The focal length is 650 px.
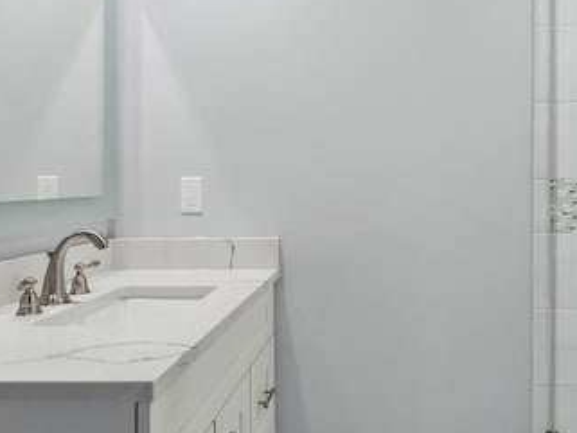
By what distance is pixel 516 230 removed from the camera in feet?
6.81

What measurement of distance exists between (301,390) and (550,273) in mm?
910

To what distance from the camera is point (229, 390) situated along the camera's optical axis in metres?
1.54

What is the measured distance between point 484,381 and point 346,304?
527 mm

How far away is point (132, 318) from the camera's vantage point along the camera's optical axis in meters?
1.57

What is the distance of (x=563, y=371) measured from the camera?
1967 millimetres

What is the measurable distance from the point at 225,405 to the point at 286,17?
1267 mm

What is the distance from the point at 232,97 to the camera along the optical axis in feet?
7.17

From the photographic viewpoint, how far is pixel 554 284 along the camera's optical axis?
79.5 inches

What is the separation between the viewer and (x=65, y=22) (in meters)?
1.91

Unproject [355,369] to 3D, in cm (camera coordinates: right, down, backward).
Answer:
(23, 51, -218)

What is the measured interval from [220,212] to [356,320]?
58 centimetres

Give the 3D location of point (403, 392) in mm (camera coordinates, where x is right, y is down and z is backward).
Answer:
(388, 586, -2163)

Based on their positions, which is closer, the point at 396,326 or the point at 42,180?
the point at 42,180

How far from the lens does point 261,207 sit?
219cm

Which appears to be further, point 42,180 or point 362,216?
point 362,216

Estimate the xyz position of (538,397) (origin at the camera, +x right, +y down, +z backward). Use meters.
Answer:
(0.82, 0.60, -2.08)

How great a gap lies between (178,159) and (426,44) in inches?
35.8

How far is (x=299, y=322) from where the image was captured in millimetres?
2202

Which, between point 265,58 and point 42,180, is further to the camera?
point 265,58

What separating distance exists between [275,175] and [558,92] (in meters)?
0.95
